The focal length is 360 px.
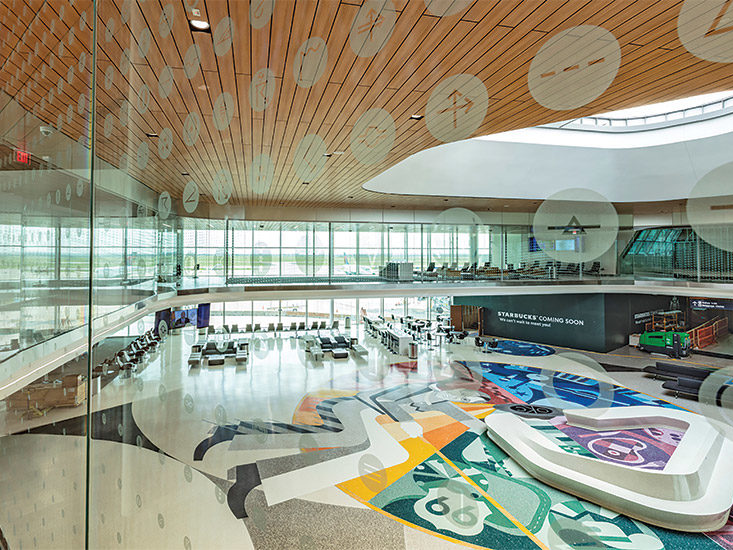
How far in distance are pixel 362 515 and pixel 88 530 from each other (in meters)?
4.08

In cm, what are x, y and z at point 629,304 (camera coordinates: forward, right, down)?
(1313, 906, 102)

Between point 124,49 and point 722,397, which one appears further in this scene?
point 722,397

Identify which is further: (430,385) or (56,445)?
(430,385)

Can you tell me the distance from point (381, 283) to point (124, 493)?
380 inches

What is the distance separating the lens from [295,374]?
31.9 feet

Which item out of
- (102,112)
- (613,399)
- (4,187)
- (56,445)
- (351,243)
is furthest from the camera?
(351,243)

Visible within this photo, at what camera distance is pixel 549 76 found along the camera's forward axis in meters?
3.30

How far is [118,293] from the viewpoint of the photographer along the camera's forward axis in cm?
255

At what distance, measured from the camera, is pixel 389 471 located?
5.31 metres

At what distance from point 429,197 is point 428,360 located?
16.9ft

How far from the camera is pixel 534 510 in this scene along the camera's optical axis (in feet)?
15.2

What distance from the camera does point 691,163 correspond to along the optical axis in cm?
881

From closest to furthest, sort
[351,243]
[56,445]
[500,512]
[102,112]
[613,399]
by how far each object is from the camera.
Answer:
[102,112] → [56,445] → [500,512] → [613,399] → [351,243]

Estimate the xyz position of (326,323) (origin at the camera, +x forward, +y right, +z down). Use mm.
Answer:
(15788, -1791, 2124)

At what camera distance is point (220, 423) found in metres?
6.48

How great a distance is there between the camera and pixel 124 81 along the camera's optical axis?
140 cm

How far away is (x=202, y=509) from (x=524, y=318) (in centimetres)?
1351

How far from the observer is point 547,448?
18.5ft

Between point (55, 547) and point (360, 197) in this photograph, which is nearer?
point (55, 547)

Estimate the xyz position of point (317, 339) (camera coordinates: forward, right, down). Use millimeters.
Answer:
(13002, -1801, 2329)

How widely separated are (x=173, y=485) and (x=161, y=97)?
336 cm

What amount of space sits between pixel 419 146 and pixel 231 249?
6.31 metres
